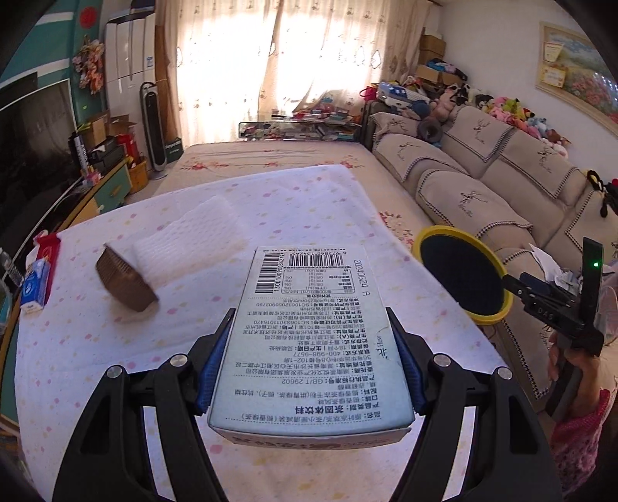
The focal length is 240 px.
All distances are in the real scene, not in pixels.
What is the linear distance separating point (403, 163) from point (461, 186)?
0.529 m

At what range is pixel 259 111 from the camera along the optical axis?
227.4 cm

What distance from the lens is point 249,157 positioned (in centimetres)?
179.4

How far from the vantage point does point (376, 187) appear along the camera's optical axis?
154.6 cm

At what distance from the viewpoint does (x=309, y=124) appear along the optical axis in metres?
2.194

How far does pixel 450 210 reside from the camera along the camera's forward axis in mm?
1106

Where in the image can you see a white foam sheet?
(189,239)

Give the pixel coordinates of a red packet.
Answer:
(48, 251)

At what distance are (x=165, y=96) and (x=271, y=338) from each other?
9.053ft

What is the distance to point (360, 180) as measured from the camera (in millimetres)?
1602

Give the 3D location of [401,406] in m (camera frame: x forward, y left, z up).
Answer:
(0.067, -0.034, -0.054)

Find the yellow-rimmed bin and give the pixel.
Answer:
(462, 280)

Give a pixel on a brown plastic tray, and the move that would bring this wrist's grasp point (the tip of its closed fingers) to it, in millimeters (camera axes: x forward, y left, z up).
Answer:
(126,284), offset (32, 158, 9)

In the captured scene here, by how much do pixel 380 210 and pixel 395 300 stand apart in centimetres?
118.9

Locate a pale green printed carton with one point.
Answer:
[313, 336]

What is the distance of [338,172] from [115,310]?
0.402 meters

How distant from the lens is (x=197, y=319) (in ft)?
0.677

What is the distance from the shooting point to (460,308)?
23.8cm

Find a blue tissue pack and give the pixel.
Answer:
[35, 284]

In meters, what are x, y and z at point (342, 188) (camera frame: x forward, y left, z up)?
(0.384, -0.058, 0.111)

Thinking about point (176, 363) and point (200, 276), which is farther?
point (200, 276)

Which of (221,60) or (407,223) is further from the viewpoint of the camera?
(221,60)
